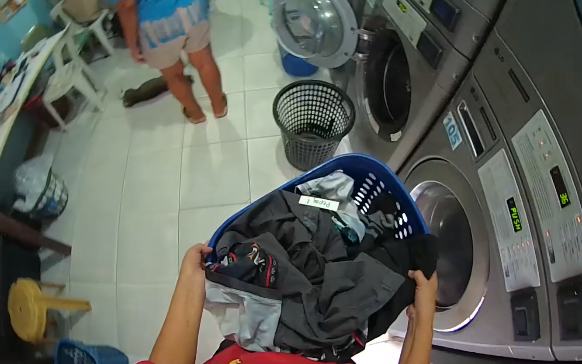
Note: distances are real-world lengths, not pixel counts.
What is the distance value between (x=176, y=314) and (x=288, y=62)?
1795mm

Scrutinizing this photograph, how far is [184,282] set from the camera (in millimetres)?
407

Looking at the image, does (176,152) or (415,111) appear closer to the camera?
(415,111)

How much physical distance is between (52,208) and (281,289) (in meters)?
1.871

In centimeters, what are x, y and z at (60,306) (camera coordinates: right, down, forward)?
(-145.6, 78.1, 109.7)

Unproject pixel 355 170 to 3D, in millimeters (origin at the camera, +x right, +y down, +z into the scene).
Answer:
(148, -26, 609)

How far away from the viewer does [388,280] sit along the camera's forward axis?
0.395m

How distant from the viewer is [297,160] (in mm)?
1383

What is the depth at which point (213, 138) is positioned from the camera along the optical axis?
1.594m

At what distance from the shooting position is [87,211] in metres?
1.382

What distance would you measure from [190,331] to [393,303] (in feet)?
1.168

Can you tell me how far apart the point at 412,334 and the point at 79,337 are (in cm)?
173.5

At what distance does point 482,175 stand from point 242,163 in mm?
1240

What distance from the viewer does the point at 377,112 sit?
1227mm

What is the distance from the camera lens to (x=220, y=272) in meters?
0.416

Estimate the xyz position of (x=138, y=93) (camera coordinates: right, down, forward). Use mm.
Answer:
(-1120, -683, 1696)

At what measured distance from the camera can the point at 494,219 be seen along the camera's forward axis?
1.473 feet

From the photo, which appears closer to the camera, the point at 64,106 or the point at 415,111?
the point at 415,111

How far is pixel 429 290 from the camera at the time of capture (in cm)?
40.8

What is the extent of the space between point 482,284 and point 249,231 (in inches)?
22.69
